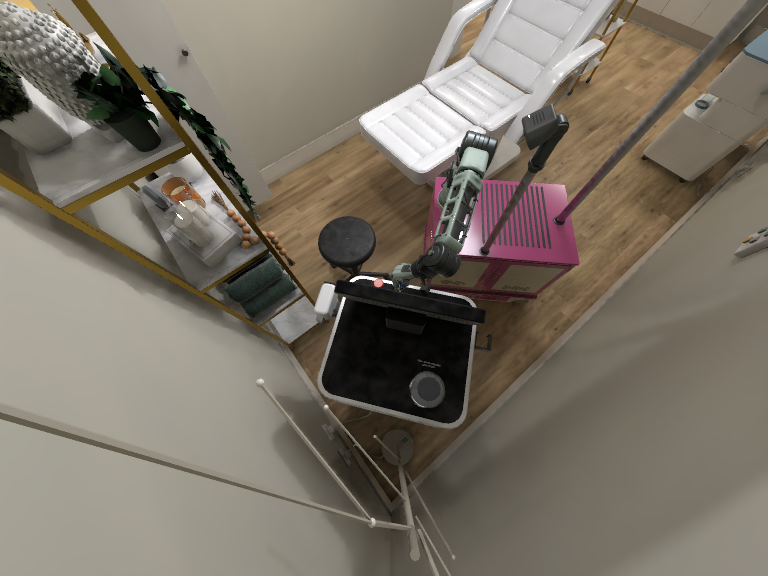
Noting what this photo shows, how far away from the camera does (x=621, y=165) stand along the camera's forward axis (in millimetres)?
2427

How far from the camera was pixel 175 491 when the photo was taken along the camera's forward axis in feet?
1.381

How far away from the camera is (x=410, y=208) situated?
2.310 meters

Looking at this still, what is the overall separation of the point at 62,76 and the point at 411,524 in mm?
972

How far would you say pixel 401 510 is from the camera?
1350 mm

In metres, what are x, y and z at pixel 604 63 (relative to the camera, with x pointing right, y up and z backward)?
(2.386, 2.429, -2.991)

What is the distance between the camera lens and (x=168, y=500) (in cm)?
40.1

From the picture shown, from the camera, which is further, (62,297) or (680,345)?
(680,345)

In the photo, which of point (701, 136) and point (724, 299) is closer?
point (724, 299)

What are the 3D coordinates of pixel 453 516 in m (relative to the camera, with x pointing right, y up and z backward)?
(0.233, -0.766, -0.927)

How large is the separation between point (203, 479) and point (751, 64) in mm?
3342

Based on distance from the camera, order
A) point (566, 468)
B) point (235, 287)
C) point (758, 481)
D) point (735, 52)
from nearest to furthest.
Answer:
1. point (758, 481)
2. point (566, 468)
3. point (235, 287)
4. point (735, 52)

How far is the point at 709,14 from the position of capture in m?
2.805

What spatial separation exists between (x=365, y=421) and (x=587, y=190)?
1.688 metres

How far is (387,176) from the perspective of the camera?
8.048 feet

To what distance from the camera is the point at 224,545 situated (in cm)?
43.4

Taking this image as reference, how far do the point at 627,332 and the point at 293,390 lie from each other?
4.903 feet

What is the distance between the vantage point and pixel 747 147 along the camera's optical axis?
2.468 meters

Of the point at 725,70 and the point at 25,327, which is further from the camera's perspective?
the point at 725,70

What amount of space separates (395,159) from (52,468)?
1.729 m

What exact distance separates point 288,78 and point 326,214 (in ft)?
3.130

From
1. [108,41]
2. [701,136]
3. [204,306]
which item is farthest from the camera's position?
[701,136]

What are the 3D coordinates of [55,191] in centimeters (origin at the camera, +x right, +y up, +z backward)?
(-65.7, 19.3, -55.3)
